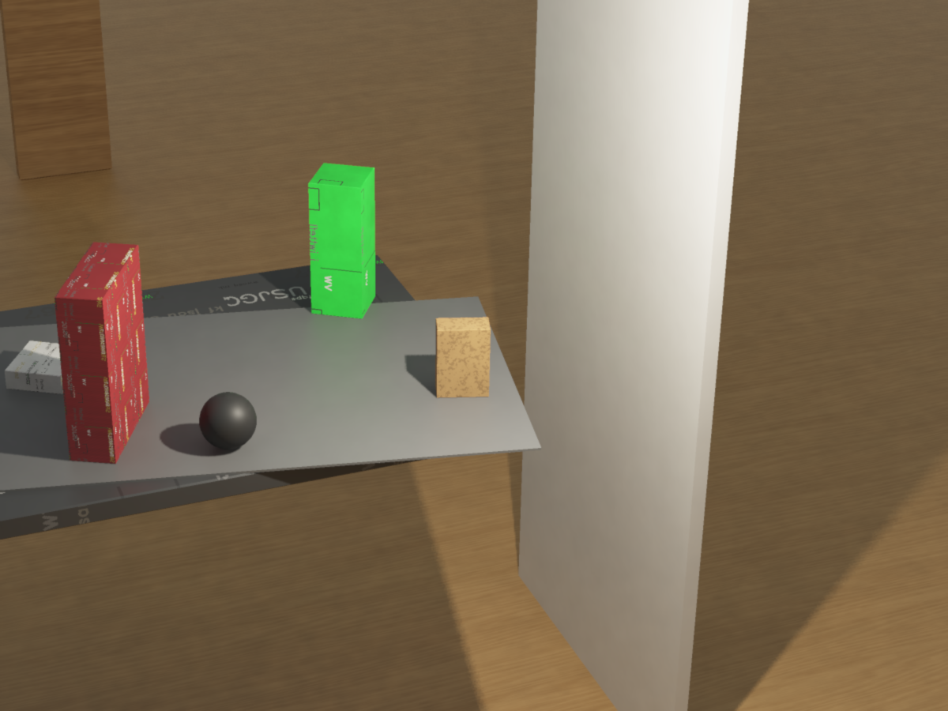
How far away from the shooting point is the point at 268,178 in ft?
14.963

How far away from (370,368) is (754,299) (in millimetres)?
1765

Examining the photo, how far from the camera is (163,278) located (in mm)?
4061

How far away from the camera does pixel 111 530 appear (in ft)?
10.481

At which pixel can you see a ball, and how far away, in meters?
(227, 420), 2.188 meters

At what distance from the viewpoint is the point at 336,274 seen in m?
2.511

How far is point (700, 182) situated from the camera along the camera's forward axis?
2283 millimetres

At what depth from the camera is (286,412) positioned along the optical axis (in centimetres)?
230.8

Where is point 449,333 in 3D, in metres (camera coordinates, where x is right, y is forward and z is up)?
(-0.029, 2.306, 0.026)

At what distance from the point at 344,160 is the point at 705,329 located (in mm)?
2450

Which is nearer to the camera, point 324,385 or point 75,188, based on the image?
point 324,385

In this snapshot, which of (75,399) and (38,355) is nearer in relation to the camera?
(75,399)

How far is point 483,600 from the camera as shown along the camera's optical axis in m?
3.035

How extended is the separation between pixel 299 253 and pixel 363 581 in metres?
1.274

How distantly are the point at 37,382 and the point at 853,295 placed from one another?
217.6 cm

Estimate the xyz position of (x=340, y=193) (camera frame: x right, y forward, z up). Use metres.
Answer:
(-0.171, 2.456, 0.209)

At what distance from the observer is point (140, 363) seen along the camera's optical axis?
2.271m

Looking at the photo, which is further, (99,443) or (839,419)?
(839,419)
